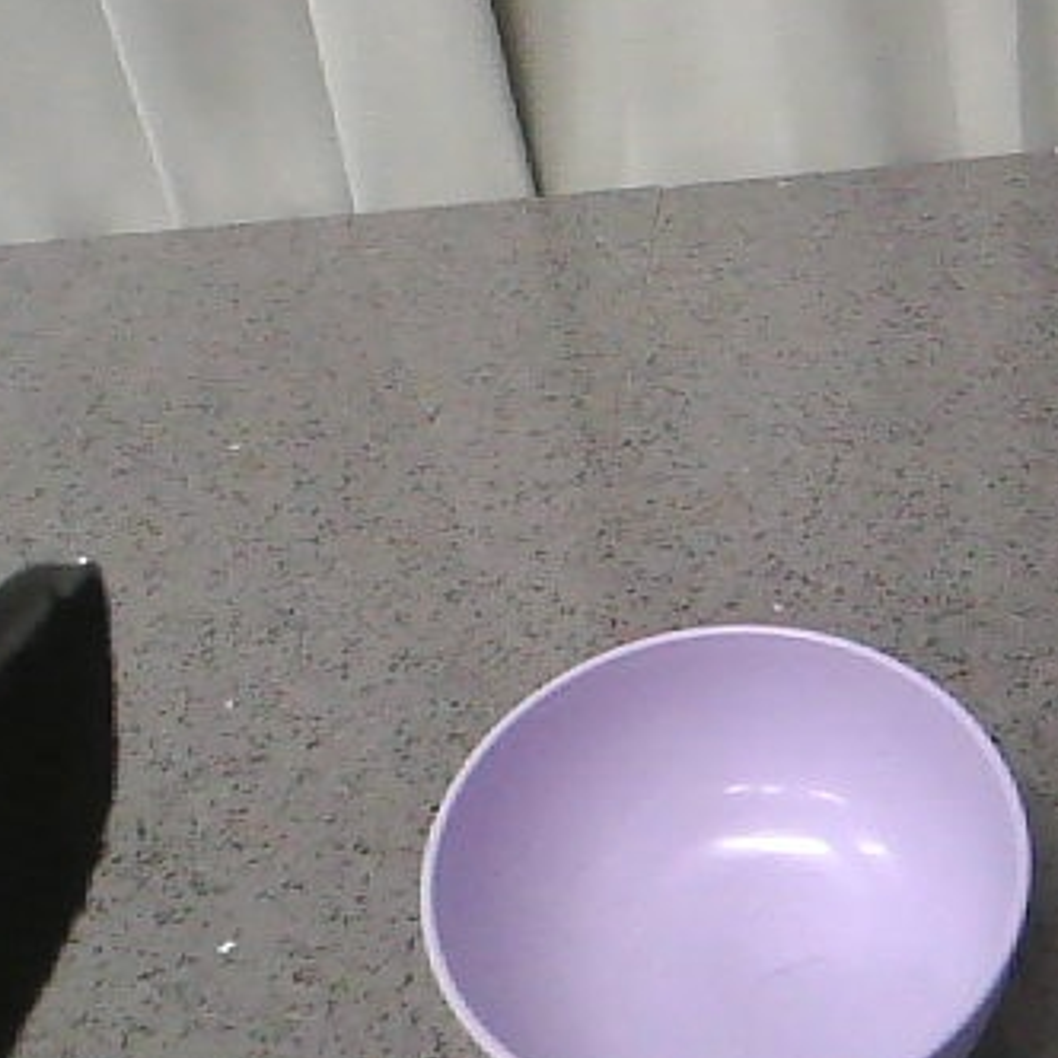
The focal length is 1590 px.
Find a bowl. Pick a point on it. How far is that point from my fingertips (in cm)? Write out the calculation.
Where the fingertips would meet: at (619, 694), depth ≈ 12.0 cm
Bowl: at (731, 865), depth ≈ 39.3 cm
Forward = object depth - fingertip depth = 39.3 - 12.0 = 27.3 cm
Right of the fingertips ≈ 2.8 cm
Down from the fingertips ≈ 11.0 cm
Distance = √(forward² + right² + down²) = √(27.3² + 2.8² + 11.0²) = 29.6 cm
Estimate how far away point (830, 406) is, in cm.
58.8
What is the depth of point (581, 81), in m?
0.77
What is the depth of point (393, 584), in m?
0.54
